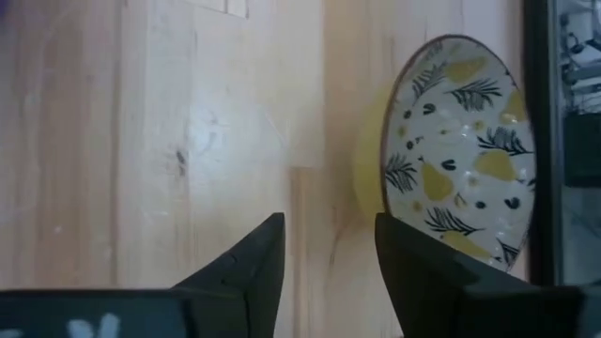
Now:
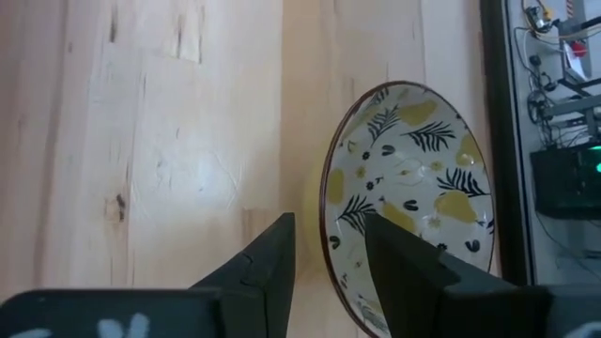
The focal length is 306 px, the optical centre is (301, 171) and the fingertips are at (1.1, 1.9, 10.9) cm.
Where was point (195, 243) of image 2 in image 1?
[249, 198]
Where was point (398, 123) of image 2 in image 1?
[443, 80]
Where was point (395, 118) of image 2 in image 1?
[441, 75]
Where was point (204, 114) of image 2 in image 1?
[251, 70]
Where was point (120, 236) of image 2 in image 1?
[182, 190]
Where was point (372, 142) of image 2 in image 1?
[414, 100]
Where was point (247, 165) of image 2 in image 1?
[294, 126]
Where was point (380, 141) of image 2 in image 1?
[423, 99]
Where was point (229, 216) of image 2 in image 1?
[279, 174]
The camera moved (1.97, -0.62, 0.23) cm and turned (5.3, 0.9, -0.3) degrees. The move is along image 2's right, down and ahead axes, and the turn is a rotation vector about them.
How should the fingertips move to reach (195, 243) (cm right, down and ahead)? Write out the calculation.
Same point in image 1: (249, 198)
Lens distortion: small
Without the rotation = (249, 198) rotated by (-5.3, -0.9, 0.3) degrees = (243, 227)
Parallax in x = 243 - 195 = 48 px
Pixels from centre = 243 - 301 = -58 px
Depth = (focal length · move right - pixels from centre · move ahead) / parallax = (306 · 1.97 - (-58) · 0.23) / 48 = (602.82 - (-13.34)) / 48 = 616.16 / 48 = 12.8 cm
Right of the camera = (x - centre x) · depth / focal length = (195 - 301) · 12.8 / 306 = -4.4 cm
Down from the camera = (y - centre y) · depth / focal length = (243 - 171) · 12.8 / 306 = 3.0 cm
From the fingertips = (right, down, depth) - fingertips = (-4.4, 3.0, 12.8) - (1.1, 1.9, 10.9) = (-5.5, 1.1, 1.9) cm
Is that point where the fingertips would close? no
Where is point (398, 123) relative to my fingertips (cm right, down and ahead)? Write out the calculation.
Same point in image 1: (443, 80)
Lens distortion: small
Without the rotation = (443, 80) rotated by (-5.3, -0.9, 0.3) degrees = (434, 111)
Parallax in x = 434 - 398 = 36 px
Pixels from centre = 434 - 301 = 133 px
Depth = (focal length · move right - pixels from centre · move ahead) / parallax = (306 · 1.97 - 133 · 0.23) / 36 = (602.82 - 30.59) / 36 = 572.23 / 36 = 15.9 cm
Right of the camera = (x - centre x) · depth / focal length = (398 - 301) · 15.9 / 306 = 5.0 cm
Down from the camera = (y - centre y) · depth / focal length = (123 - 171) · 15.9 / 306 = -2.5 cm
From the fingertips = (right, down, depth) - fingertips = (5.0, -2.5, 15.9) - (1.1, 1.9, 10.9) = (3.9, -4.4, 5.0) cm
Is that point where the fingertips would close? no
